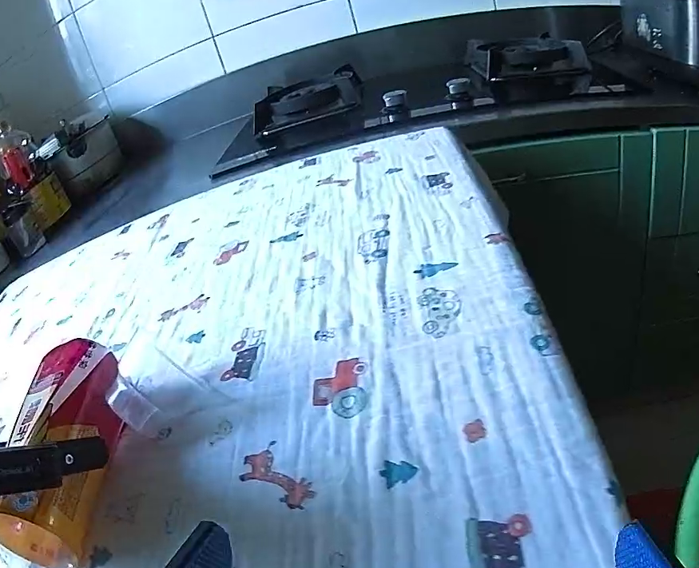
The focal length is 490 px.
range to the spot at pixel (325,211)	488mm
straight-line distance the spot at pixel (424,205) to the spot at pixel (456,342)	191mm
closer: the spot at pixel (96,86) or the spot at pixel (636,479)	The spot at pixel (636,479)
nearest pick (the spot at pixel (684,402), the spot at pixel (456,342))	The spot at pixel (456,342)
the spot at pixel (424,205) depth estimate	441mm
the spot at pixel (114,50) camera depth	1054mm
